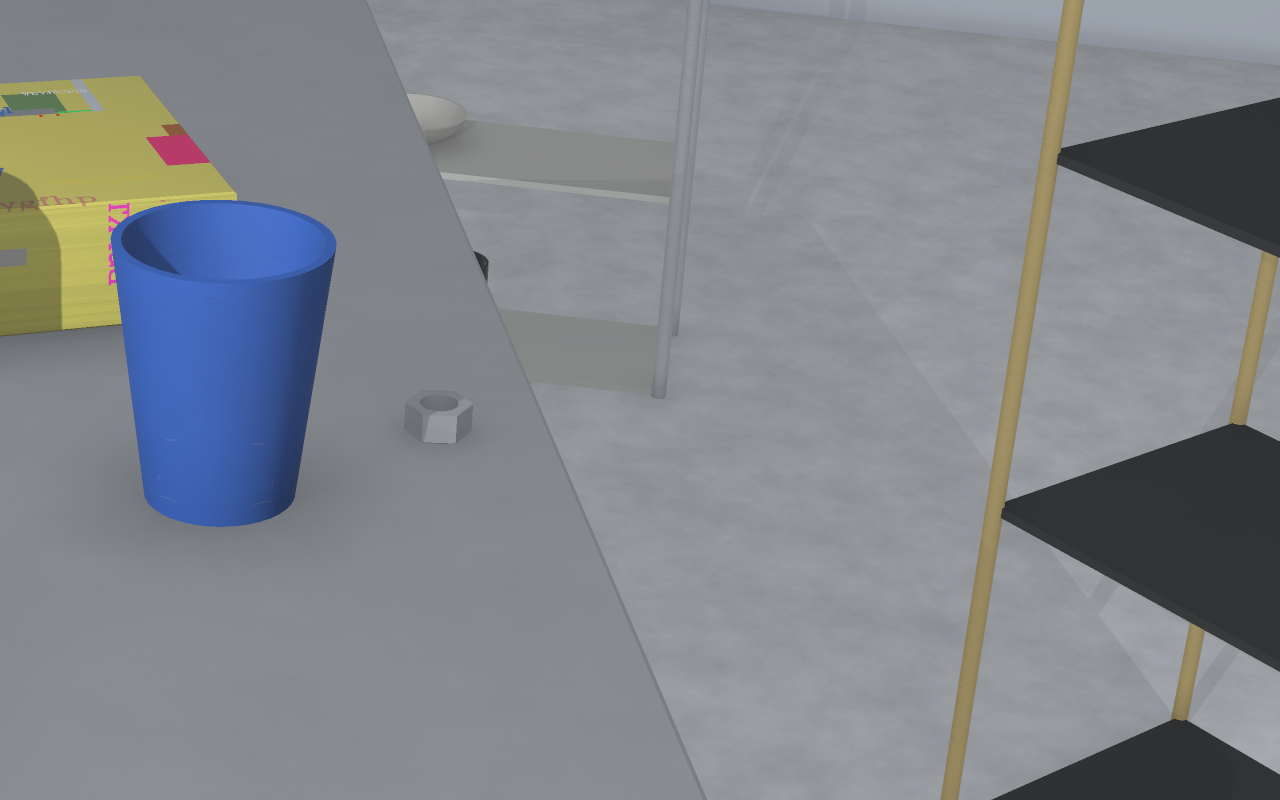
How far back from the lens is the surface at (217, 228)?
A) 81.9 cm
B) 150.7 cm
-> A
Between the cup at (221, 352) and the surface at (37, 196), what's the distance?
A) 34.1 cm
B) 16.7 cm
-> B
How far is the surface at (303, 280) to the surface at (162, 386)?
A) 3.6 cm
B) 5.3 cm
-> B
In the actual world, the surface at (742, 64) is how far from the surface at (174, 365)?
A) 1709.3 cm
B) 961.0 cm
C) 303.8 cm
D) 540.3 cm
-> C
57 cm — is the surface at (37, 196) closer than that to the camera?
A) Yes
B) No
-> B
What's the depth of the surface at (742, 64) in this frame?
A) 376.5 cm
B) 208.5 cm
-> A
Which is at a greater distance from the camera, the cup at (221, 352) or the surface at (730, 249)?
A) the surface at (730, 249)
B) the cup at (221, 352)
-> A
